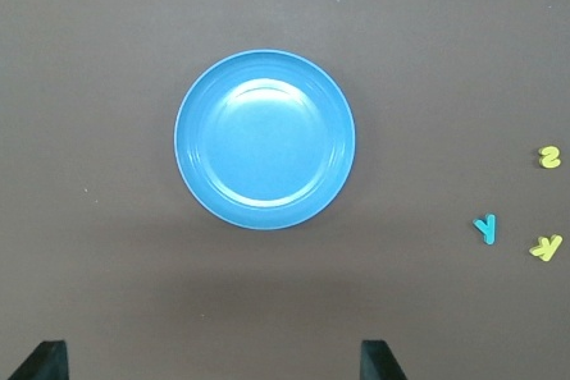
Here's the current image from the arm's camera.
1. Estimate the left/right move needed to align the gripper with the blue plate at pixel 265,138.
Close to 1.2 in to the right.
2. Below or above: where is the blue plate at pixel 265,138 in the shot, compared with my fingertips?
The blue plate at pixel 265,138 appears above the fingertips in the shot.
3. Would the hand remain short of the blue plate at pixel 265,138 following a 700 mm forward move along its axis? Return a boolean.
false
